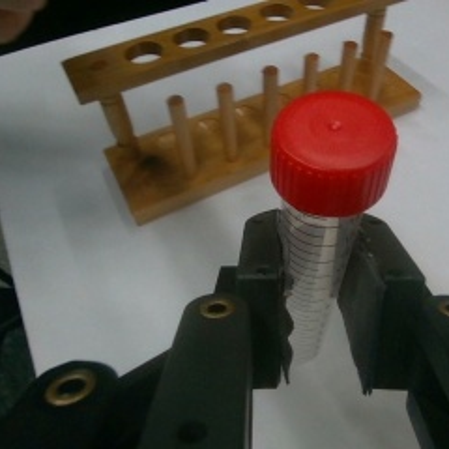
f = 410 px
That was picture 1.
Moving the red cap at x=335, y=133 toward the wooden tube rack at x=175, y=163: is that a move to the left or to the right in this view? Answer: left
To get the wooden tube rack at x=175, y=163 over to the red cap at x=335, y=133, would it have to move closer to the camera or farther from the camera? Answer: closer
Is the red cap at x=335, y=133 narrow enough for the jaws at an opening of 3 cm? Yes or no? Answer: yes
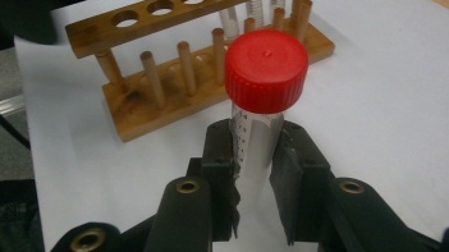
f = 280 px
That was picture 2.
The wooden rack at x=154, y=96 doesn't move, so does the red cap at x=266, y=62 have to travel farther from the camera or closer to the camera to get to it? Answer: farther
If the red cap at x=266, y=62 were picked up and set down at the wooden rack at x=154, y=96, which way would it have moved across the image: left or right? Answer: left
